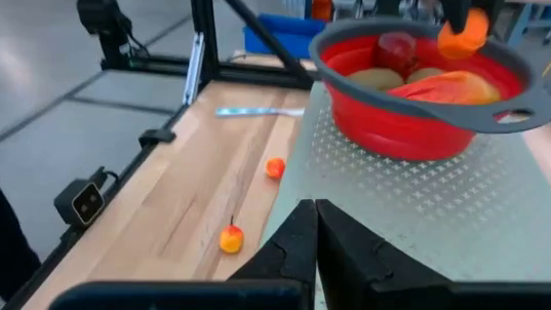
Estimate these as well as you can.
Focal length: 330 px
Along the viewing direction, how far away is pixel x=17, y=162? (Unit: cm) 184.8 centimeters
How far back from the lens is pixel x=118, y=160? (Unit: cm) 186.0 centimeters
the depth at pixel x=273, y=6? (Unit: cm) 389.7 centimeters
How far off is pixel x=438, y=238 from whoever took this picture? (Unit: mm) 233 millimeters
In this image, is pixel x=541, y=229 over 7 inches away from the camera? yes
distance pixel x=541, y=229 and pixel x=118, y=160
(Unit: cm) 194.5 centimeters
